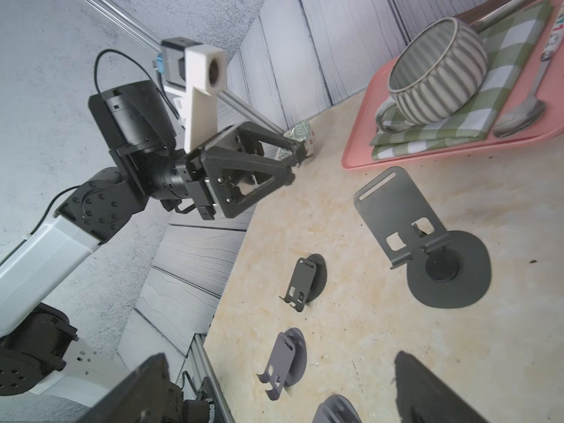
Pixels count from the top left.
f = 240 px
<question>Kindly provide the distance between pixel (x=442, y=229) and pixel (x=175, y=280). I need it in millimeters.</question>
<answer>Looks like 727 millimeters.</answer>
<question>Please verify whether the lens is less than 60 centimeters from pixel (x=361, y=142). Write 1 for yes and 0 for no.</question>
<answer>1</answer>
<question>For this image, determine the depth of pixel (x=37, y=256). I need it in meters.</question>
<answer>Close to 0.265 meters.</answer>
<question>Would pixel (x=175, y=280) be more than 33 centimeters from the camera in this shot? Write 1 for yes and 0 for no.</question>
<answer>1</answer>
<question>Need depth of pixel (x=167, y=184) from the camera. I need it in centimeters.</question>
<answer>Looks like 25.9 centimeters.</answer>
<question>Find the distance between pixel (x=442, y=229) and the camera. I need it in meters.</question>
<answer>Roughly 0.208 meters.</answer>
